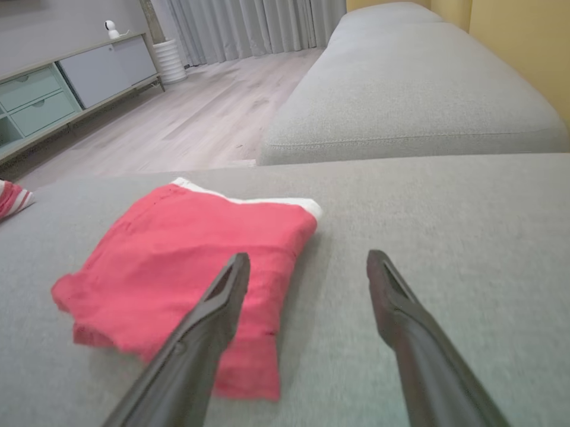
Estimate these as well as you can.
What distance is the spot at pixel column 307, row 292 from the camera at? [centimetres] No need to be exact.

About 21 centimetres.

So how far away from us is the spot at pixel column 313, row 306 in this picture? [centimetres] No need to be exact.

About 20 centimetres.

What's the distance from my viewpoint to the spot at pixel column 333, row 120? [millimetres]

About 561 millimetres.

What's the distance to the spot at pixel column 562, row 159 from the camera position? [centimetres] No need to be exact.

About 30 centimetres.

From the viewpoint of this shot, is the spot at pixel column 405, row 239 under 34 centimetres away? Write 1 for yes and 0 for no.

1

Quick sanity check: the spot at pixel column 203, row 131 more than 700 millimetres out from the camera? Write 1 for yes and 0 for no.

1

